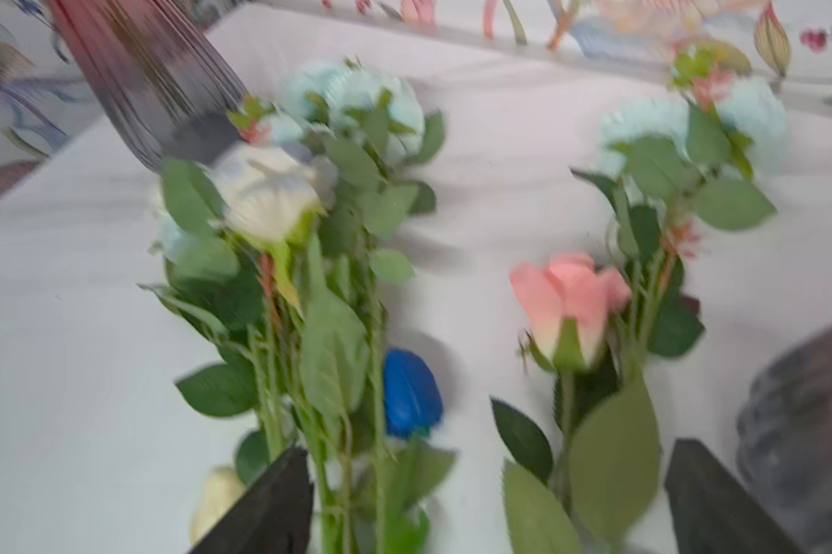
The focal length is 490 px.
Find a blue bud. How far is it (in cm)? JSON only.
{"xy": [409, 380], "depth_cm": 25.8}
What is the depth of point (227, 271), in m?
0.30
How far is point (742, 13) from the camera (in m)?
0.38
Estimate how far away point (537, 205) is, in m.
0.36
